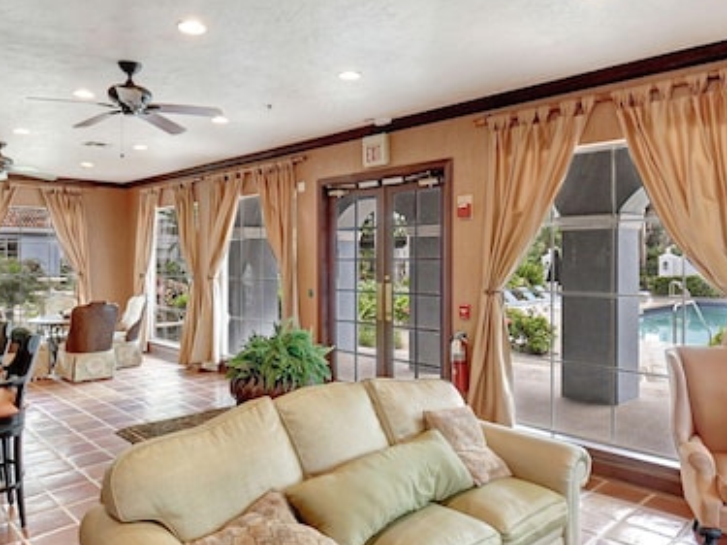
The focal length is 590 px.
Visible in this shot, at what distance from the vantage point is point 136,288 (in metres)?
9.27

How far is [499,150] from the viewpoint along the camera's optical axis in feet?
15.8

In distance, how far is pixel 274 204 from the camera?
6837 millimetres

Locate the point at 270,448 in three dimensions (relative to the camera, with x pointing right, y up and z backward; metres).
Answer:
(-0.37, -0.70, -2.33)

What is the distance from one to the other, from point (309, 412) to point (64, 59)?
2.87m

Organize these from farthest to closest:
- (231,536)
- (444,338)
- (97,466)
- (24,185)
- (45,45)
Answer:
(24,185) > (444,338) > (97,466) > (45,45) > (231,536)

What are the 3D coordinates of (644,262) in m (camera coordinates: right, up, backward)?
(1.97, 0.07, -4.35)

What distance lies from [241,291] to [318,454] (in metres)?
5.69

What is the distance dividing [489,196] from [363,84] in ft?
4.42

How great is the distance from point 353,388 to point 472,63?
2.46 metres

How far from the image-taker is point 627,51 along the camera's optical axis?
3933 mm

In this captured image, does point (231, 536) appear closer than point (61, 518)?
Yes

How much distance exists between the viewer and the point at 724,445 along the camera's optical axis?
3447mm

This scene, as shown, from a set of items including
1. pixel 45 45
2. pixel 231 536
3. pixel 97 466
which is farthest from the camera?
pixel 97 466

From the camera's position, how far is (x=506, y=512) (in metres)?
2.48

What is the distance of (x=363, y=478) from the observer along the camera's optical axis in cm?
230

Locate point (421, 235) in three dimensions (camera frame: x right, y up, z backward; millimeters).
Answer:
(535, 347, -5668)

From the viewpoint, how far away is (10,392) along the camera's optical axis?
3.47 meters

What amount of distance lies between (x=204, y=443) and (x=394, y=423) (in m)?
0.99

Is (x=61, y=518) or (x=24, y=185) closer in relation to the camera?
(x=61, y=518)

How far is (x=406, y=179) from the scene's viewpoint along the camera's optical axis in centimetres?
574

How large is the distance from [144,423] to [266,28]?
12.2 feet
